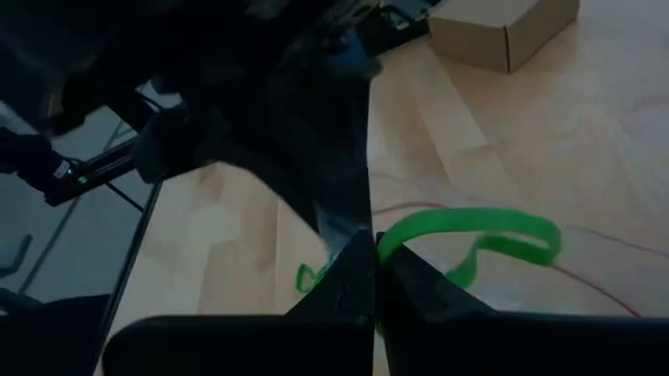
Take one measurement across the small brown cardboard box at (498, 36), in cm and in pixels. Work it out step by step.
Actual size ≈ 12.1 cm
Opposite edges: (431, 36), (552, 36)
Apparent size = 552 - 431 = 121 px
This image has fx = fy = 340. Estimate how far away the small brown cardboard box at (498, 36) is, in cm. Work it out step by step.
Depth = focal length × actual size / apparent size = 340 × 12.1 / 121 = 34.0 cm
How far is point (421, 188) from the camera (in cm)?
29.8
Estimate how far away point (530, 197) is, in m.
0.251
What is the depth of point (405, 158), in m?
0.327
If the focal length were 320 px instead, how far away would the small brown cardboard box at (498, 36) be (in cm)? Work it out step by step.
Depth = focal length × actual size / apparent size = 320 × 12.1 / 121 = 32.0 cm
